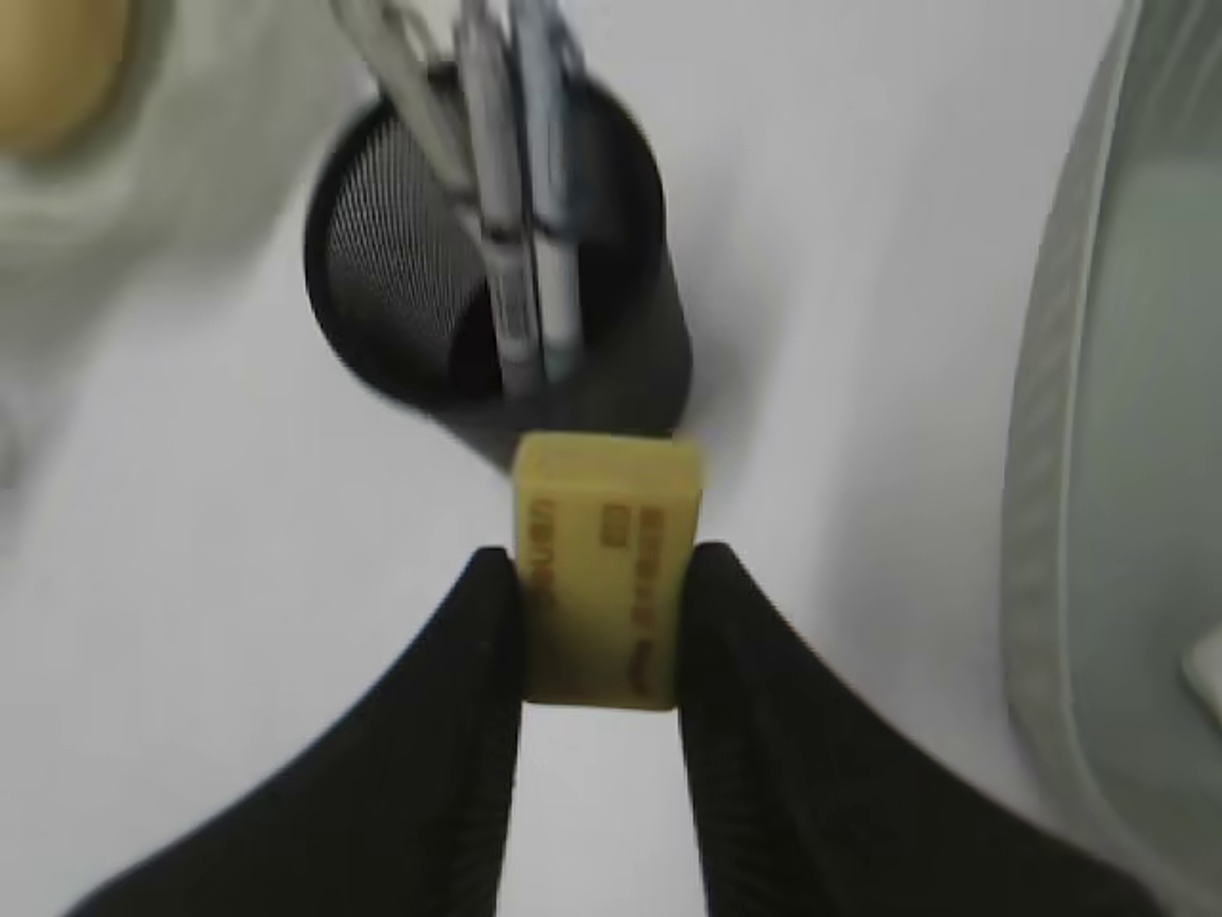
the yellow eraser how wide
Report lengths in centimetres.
Approx. 1.9 cm.
